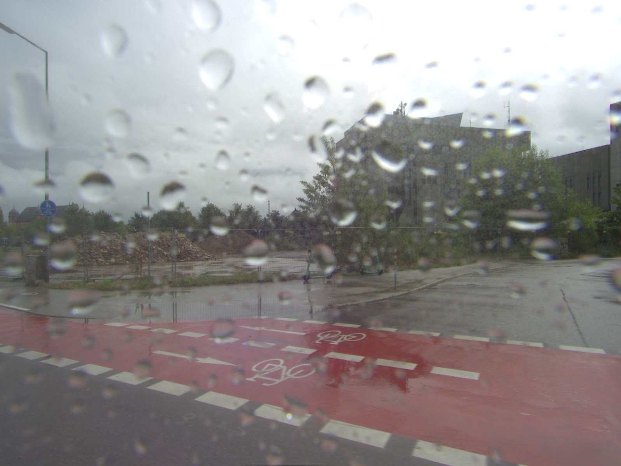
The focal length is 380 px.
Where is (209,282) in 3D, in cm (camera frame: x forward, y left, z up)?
(1386, 375, -175)

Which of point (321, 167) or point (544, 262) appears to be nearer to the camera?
point (321, 167)

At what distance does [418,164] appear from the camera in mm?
78390

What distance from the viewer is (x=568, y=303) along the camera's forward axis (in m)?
9.42

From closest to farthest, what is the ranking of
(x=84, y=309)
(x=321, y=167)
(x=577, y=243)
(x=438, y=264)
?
(x=84, y=309)
(x=321, y=167)
(x=438, y=264)
(x=577, y=243)

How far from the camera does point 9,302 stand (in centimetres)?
997

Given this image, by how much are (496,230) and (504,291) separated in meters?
19.8

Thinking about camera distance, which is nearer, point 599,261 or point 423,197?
point 599,261

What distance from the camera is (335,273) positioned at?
56.1 feet

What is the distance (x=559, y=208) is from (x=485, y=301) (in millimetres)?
24469

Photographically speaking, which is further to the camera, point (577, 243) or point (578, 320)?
point (577, 243)

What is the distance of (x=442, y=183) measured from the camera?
80.0 m

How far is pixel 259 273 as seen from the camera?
15686 mm

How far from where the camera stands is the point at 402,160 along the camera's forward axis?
254 ft

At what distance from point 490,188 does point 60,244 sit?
32914 millimetres

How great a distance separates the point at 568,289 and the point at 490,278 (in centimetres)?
398

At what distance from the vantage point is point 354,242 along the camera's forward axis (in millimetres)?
19266

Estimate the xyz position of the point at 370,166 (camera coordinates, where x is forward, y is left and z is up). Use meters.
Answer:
(75.34, -11.53, 12.51)

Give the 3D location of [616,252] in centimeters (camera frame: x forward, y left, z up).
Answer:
(2793, -2120, -136)

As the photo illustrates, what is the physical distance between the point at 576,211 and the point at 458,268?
1475 cm

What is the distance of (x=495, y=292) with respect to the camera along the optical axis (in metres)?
11.5

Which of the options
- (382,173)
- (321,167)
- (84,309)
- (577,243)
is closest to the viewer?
(84,309)

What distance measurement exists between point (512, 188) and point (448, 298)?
24.3 meters
